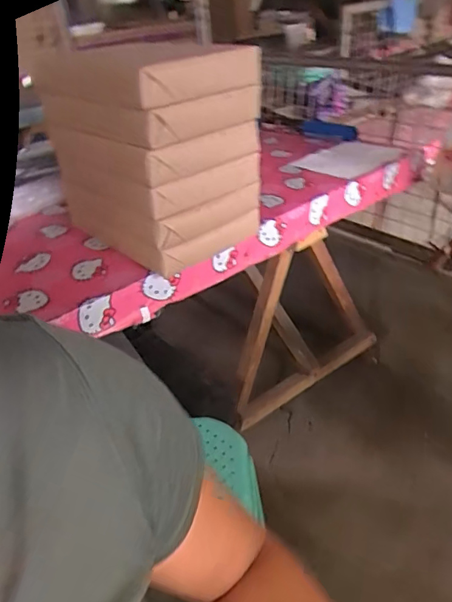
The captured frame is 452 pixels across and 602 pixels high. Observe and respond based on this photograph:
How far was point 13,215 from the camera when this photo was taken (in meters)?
1.299

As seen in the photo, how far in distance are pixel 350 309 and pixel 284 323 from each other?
233 millimetres

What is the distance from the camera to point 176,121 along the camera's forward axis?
32.16 inches

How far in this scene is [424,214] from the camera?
5.427 feet

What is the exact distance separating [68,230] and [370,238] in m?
1.133

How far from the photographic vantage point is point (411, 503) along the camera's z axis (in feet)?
4.894

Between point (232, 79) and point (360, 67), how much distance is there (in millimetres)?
1914

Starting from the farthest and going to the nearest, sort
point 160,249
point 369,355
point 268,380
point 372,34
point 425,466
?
1. point 372,34
2. point 369,355
3. point 268,380
4. point 425,466
5. point 160,249

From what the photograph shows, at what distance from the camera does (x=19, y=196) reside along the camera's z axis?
1314 millimetres

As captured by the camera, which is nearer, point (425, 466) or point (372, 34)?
point (425, 466)

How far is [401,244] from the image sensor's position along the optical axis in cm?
168.5

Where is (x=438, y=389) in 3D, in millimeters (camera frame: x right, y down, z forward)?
(787, 327, 1788)

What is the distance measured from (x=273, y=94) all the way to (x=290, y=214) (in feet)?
3.740

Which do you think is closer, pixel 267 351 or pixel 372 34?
pixel 267 351

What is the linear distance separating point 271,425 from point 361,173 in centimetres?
90.6

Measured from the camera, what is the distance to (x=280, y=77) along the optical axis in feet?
7.034

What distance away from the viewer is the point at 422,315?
65.80 inches

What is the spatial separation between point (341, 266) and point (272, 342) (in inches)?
17.51

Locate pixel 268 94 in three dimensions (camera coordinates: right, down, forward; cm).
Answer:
(18.9, -91.0, 213.3)

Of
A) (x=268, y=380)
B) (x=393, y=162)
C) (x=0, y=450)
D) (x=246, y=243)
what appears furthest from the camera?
(x=268, y=380)

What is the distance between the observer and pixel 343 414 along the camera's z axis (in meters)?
1.726

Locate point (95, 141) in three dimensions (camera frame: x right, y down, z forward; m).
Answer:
(-0.250, -0.305, 0.922)

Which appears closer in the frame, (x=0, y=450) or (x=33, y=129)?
(x=0, y=450)
